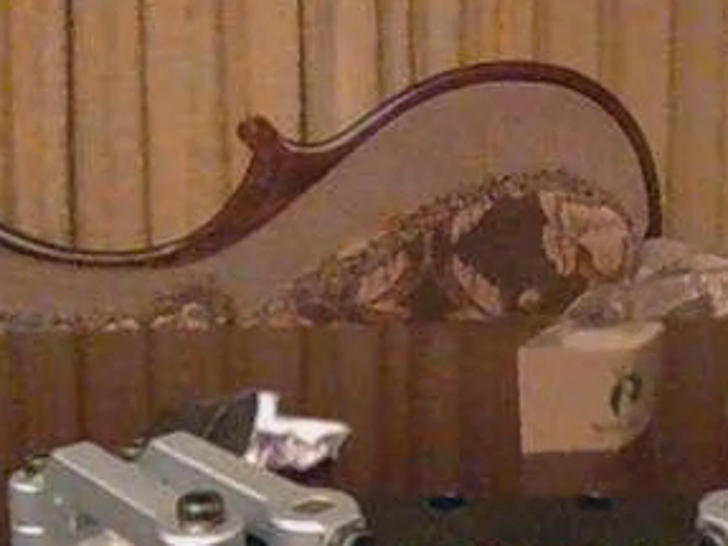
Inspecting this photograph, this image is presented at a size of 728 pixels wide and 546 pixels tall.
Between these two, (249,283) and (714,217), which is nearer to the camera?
(249,283)

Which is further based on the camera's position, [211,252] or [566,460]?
[211,252]

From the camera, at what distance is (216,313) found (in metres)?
1.793

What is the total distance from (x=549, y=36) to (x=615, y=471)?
2.100 m

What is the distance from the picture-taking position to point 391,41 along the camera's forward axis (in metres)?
2.401

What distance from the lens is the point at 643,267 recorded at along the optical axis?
5.619ft

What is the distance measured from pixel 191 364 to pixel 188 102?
6.026ft

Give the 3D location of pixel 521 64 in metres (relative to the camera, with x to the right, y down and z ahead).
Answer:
(0.316, -0.417, 1.941)

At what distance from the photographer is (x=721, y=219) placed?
253.6 centimetres

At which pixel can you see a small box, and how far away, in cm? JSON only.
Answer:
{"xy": [594, 387], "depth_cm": 49.5}

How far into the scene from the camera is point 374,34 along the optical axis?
2395 millimetres

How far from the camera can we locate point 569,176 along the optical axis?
1732 millimetres

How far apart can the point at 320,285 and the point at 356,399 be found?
3.696 feet

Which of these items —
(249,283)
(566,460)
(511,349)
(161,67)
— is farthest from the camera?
(161,67)

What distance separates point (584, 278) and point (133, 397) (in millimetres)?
1165

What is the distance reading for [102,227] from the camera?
2487 mm

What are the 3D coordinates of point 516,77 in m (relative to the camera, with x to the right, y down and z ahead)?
(0.303, -0.388, 1.927)

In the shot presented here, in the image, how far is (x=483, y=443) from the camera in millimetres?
528
